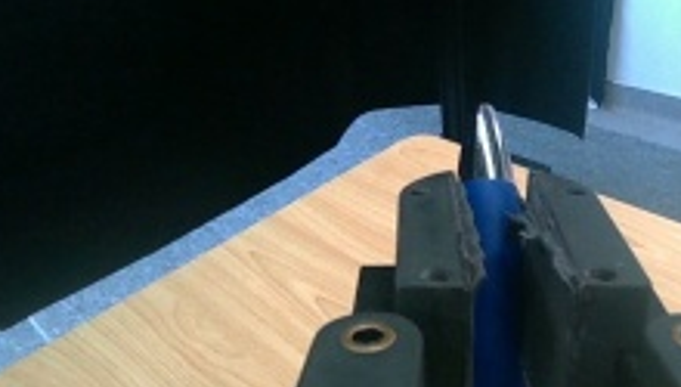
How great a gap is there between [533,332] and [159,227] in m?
1.20

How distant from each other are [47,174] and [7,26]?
223mm

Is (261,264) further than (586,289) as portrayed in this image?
Yes

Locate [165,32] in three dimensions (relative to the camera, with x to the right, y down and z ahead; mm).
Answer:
(-277, -261, 1137)

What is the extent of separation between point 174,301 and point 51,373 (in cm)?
8.0

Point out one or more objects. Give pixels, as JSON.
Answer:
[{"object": "pen", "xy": [493, 286]}]

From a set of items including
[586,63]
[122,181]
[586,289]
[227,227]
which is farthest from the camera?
[227,227]

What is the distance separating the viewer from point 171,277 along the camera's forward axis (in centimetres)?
48.7

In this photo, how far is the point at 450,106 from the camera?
1.62m

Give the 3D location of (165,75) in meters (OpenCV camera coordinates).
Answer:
(-0.282, -0.194, 1.160)

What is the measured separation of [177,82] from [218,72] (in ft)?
0.25

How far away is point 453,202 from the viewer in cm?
9.4

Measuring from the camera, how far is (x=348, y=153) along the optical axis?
173.1 cm

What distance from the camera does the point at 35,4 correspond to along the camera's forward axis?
1.01 m

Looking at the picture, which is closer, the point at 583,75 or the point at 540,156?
the point at 583,75

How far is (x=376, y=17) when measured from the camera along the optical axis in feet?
4.63

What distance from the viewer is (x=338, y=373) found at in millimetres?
64

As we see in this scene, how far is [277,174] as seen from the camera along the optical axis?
1374 millimetres
